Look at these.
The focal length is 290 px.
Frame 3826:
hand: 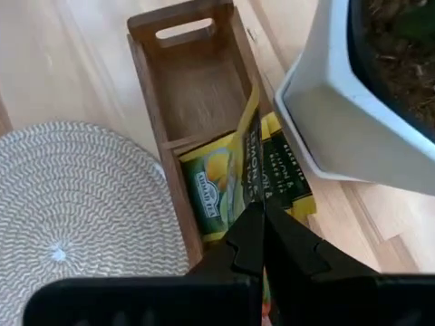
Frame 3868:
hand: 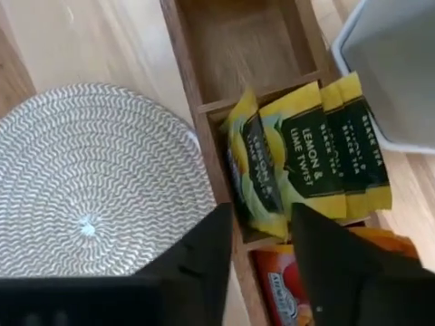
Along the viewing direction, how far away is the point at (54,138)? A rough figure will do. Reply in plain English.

The point at (54,138) lies at roughly 218mm from the camera.

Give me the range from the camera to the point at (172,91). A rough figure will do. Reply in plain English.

The picture puts the point at (172,91) at a depth of 209mm.

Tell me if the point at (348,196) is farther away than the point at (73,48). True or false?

false

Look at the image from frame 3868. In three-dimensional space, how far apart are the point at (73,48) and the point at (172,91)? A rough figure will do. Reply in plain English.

The distance from the point at (73,48) to the point at (172,91) is 84mm.

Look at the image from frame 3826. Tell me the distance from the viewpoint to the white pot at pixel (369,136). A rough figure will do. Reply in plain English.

Seen from the camera, the white pot at pixel (369,136) lies at a depth of 117mm.

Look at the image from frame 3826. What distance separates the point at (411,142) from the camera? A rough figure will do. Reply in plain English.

Relative to the camera, the point at (411,142) sits at a depth of 98mm.

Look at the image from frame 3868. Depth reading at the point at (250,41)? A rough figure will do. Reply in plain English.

In camera coordinates, the point at (250,41) has a depth of 192mm.

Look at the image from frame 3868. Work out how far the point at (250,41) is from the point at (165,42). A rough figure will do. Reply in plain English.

The vector from the point at (250,41) to the point at (165,42) has a length of 61mm.

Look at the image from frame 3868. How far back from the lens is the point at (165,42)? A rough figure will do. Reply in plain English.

As far as I can tell, the point at (165,42) is 212mm from the camera.

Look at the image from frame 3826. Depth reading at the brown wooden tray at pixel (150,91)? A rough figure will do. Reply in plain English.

The distance between the lens and the brown wooden tray at pixel (150,91) is 196mm.

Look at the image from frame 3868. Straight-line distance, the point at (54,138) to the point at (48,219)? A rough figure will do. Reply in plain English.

Taking depth into account, the point at (54,138) and the point at (48,219) are 57mm apart.

